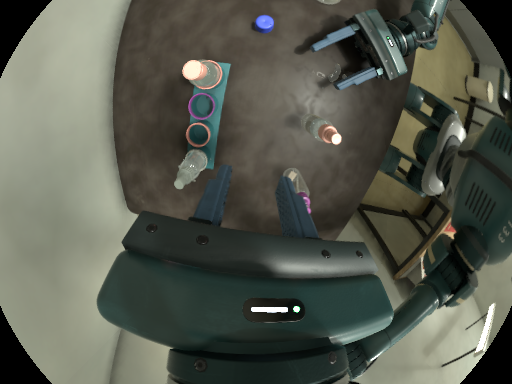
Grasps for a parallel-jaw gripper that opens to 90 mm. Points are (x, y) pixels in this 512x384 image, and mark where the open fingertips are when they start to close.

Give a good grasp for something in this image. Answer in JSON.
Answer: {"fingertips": [[174, 169], [199, 174]]}

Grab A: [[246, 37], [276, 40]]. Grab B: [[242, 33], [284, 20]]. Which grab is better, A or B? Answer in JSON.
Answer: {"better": "B", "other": "misses"}

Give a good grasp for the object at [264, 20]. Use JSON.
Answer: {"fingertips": [[248, 24], [279, 28]]}

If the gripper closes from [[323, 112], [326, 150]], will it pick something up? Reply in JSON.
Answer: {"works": true}

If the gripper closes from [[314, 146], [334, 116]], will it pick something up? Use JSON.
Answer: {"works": true}

